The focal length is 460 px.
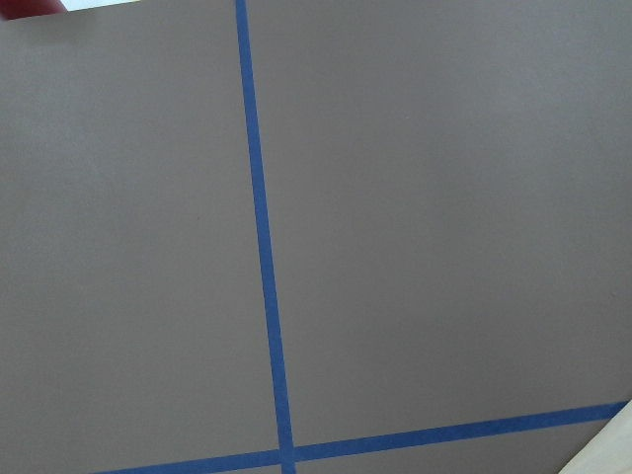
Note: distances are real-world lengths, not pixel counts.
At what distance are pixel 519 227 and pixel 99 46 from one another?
0.391m

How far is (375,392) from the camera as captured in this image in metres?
0.332

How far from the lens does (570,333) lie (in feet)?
1.106

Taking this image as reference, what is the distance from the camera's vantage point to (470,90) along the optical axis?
38.6cm

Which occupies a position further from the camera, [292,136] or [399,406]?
[292,136]

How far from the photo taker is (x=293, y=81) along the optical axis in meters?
0.394

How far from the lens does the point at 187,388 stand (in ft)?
1.106

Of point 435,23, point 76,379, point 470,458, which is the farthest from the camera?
point 435,23

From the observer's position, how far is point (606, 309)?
34.0 centimetres

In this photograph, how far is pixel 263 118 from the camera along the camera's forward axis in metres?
0.386

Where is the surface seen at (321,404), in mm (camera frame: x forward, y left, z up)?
(331, -4, -119)

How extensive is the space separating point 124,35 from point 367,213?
272 millimetres

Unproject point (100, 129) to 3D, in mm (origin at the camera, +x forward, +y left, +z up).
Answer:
(389, 183, 93)

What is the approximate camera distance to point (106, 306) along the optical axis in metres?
0.353

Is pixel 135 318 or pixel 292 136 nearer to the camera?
pixel 135 318

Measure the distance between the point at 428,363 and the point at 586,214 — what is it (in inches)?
6.73

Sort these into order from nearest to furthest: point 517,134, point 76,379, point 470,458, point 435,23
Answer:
point 470,458 → point 76,379 → point 517,134 → point 435,23

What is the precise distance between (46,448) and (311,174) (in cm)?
28.3

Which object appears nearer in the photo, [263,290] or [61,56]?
[263,290]

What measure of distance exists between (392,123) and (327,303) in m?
0.158

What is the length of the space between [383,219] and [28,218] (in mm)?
288

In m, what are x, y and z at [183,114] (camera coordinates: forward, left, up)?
(0.390, 0.113, 0.107)

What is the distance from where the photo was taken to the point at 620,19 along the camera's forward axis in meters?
0.397
